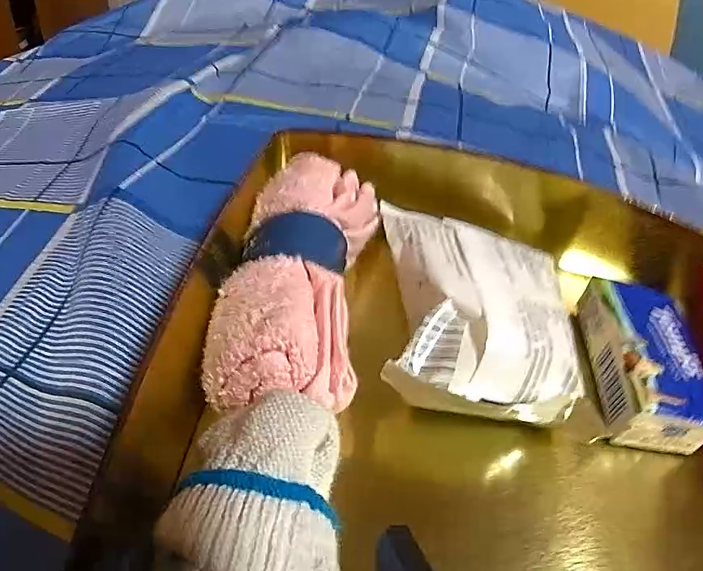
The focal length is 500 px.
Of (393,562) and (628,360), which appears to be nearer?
(393,562)

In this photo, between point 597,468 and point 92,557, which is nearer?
point 92,557

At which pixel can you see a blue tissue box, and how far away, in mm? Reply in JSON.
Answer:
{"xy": [645, 362], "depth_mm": 173}

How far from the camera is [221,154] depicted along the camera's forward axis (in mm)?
296

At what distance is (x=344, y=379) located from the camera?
0.510 ft

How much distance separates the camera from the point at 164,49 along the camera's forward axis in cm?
46.3

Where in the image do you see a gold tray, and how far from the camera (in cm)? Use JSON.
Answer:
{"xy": [636, 549], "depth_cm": 15.0}

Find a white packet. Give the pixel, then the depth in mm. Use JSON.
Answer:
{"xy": [482, 314], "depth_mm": 167}

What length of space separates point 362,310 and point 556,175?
12.1 centimetres

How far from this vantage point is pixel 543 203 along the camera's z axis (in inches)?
9.44

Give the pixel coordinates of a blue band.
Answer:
(303, 238)

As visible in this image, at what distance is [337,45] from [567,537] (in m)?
0.43

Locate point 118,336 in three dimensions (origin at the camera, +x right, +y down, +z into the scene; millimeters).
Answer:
(-94, 18, 187)

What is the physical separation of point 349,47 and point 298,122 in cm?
16.3

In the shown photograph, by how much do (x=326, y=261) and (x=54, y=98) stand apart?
0.36 meters

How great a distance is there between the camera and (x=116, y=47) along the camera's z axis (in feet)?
1.59

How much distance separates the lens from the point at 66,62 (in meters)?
0.46

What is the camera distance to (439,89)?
1.336ft

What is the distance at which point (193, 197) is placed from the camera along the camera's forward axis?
26.1cm

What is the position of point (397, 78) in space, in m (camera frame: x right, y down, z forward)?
(0.046, -0.185, 0.416)

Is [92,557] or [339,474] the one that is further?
[339,474]
